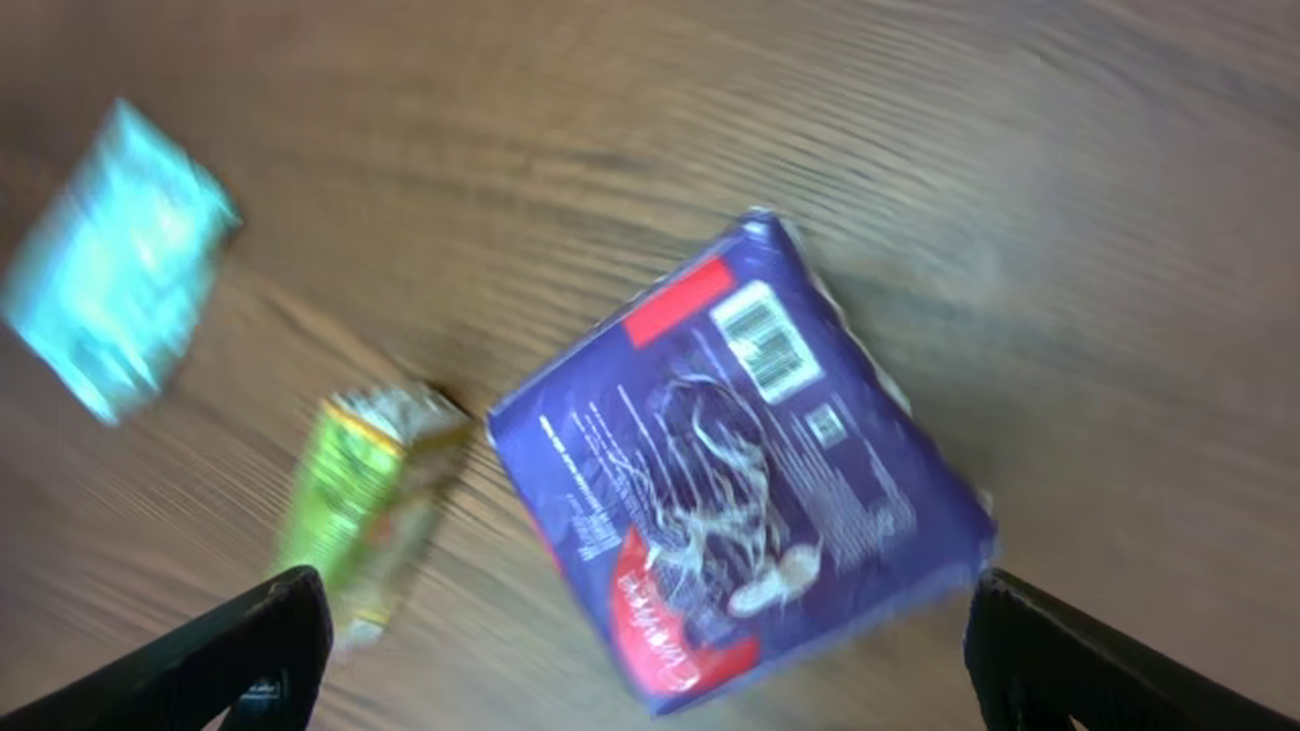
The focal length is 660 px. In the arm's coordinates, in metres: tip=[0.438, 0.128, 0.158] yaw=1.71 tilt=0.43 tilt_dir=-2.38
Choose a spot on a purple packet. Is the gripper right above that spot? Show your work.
Purple packet: at (756, 510)
Where the gripper would land: (736, 454)
Gap right in the image ≈ 0.007 m
Gap up in the image ≈ -0.016 m
Image right, in the arm's axes = (cos(yaw), sin(yaw)) = (cos(1.71), sin(1.71)) = (-0.139, 0.990)
Image up, in the arm's axes = (-sin(yaw), cos(yaw)) = (-0.990, -0.139)
Move = gap right * image right + gap up * image up = 0.007 * (-0.139, 0.990) + (-0.016) * (-0.990, -0.139) = (0.015, 0.009) m
Goal = tip + move = (0.438, 0.128) + (0.015, 0.009) = (0.453, 0.137) m
Distance to move = sqrt(0.015^2 + 0.009^2) = 0.017 m
Lined up (within 0.02 m)? 0.017 < 0.02, so yes
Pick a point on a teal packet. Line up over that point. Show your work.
Teal packet: at (114, 264)
Where the gripper would land: (736, 454)
Gap right in the image ≈ -0.311 m
Gap up in the image ≈ 0.064 m
Image right, in the arm's axes = (cos(yaw), sin(yaw)) = (cos(1.71), sin(1.71)) = (-0.139, 0.990)
Image up, in the arm's axes = (-sin(yaw), cos(yaw)) = (-0.990, -0.139)
Move = gap right * image right + gap up * image up = -0.311 * (-0.139, 0.990) + 0.064 * (-0.990, -0.139) = (-0.020, -0.317) m
Goal = tip + move = (0.438, 0.128) + (-0.020, -0.317) = (0.418, -0.189) m
Distance to move = sqrt((-0.020)^2 + (-0.317)^2) = 0.318 m
Lined up already (within 0.02 m)? 0.318 >= 0.02, so no
